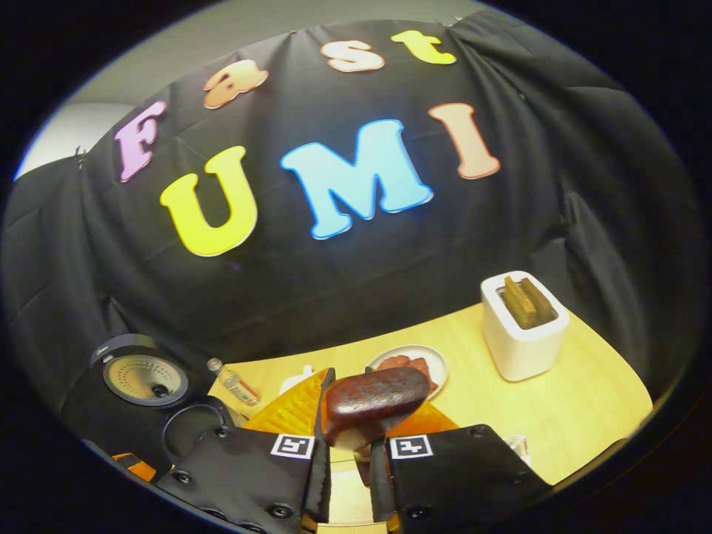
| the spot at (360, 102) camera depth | 0.54 metres |
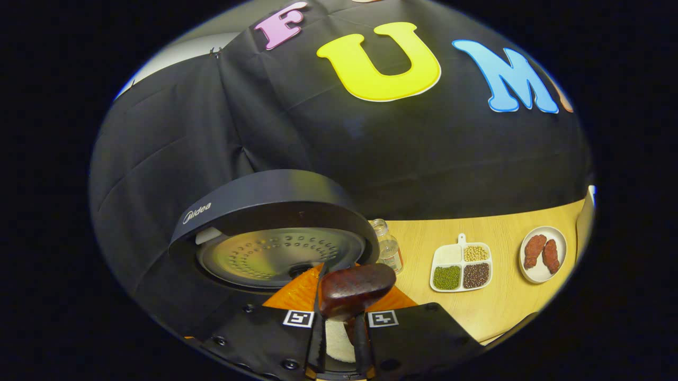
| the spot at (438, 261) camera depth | 0.35 metres |
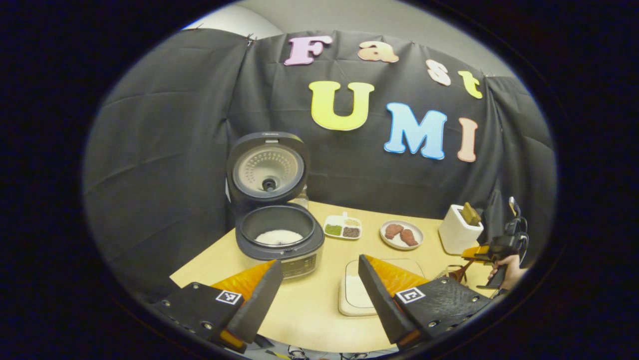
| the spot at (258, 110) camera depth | 0.88 metres |
